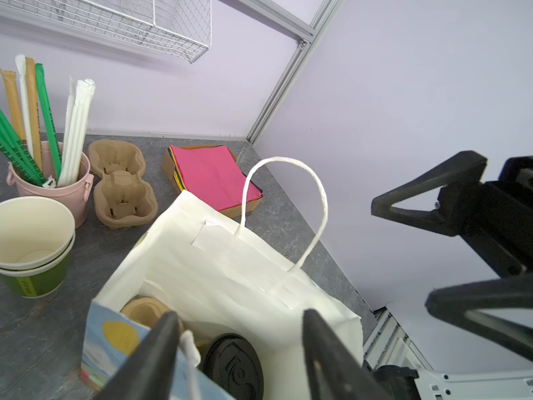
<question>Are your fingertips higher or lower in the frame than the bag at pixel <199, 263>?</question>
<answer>The fingertips are lower in the frame.</answer>
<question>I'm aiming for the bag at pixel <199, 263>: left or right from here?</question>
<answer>Left, as far as I can tell.</answer>
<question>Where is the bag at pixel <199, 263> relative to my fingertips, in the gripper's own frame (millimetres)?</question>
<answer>You'd move 38 mm left, 88 mm down and 135 mm forward.</answer>
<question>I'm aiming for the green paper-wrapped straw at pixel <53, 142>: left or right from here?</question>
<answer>Left, as far as I can tell.</answer>
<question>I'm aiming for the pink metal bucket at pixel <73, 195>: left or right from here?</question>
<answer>Left, as far as I can tell.</answer>
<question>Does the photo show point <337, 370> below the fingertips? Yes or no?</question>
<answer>Yes.</answer>
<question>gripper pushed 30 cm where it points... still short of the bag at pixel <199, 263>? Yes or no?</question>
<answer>no</answer>
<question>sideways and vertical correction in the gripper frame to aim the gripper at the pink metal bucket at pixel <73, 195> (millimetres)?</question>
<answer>You'd move 245 mm left and 64 mm down.</answer>
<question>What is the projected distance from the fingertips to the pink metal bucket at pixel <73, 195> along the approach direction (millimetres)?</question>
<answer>Around 250 mm to go.</answer>
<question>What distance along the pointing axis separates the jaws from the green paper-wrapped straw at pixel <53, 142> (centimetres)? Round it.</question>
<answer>29 cm in the pointing direction.</answer>
